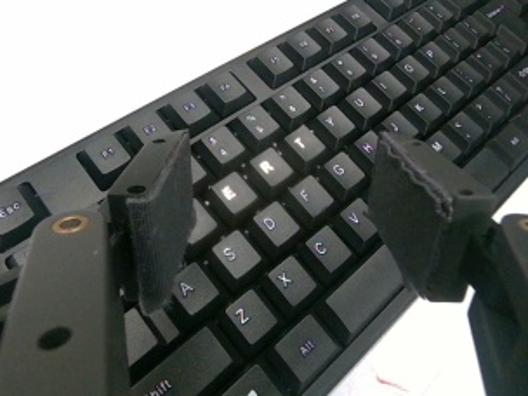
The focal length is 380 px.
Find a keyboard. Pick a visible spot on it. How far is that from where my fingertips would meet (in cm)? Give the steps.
Where the fingertips would meet: pixel (273, 179), depth ~ 10.8 cm
Keyboard: pixel (469, 70), depth ~ 19.0 cm
Forward = object depth - fingertip depth = 19.0 - 10.8 = 8.2 cm
Right of the fingertips ~ 10.3 cm
Down from the fingertips ~ -5.9 cm
Distance = sqrt(forward**2 + right**2 + down**2) = sqrt(8.2**2 + 10.3**2 + (-5.9)**2) = 14.4 cm
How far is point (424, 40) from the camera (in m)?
0.198
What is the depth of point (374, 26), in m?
0.197
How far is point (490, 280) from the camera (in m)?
0.066
